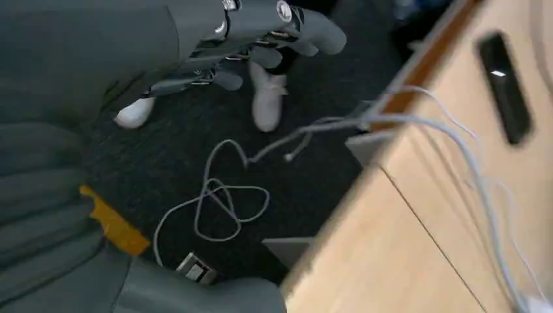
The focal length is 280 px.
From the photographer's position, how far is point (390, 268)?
27.6 centimetres

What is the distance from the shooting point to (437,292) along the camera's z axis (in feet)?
1.03

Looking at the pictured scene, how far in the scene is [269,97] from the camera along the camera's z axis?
74.4 cm

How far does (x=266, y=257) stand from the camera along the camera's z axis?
0.78 meters

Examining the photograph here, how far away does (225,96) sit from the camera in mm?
754
